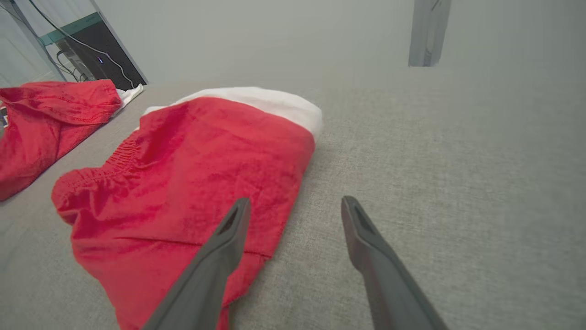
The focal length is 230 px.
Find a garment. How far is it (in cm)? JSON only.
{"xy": [212, 151], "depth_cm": 13.2}
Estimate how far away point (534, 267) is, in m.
0.100
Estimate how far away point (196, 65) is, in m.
0.775
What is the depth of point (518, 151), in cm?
14.5
